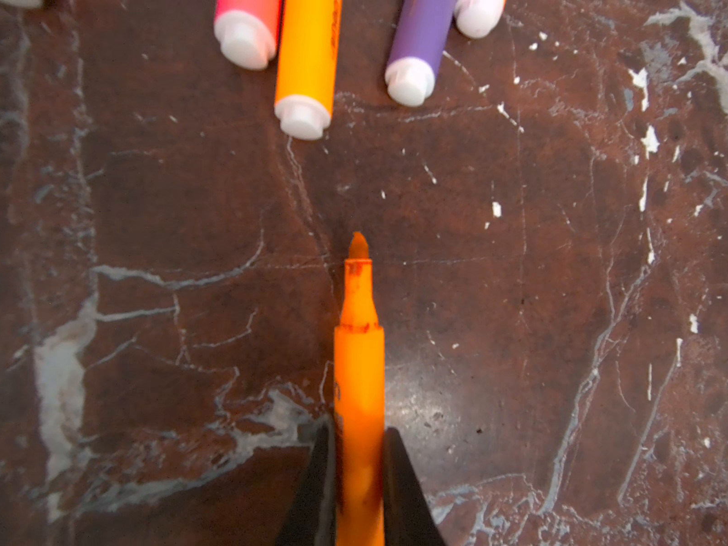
If a vertical crop line were drawn between the orange plastic marker pen at pixel (x=357, y=332) and the pink pen at pixel (x=245, y=19), which side, right or left, should you keep to retain the orange plastic marker pen at pixel (x=357, y=332)?
Right

Looking at a see-through print of this image from behind, is the pink pen at pixel (x=245, y=19) to the right or left of the purple pen at pixel (x=424, y=19)?
Right

In top-left-origin pixel coordinates, is the y of the purple pen at pixel (x=424, y=19) minus the y of the orange plastic marker pen at pixel (x=357, y=332) negative or positive?
Negative

If you crop this photo from the top edge downward, is the orange plastic marker pen at pixel (x=357, y=332) the last of the two to be cut away, compared with the cap at pixel (x=409, y=76)?
Yes

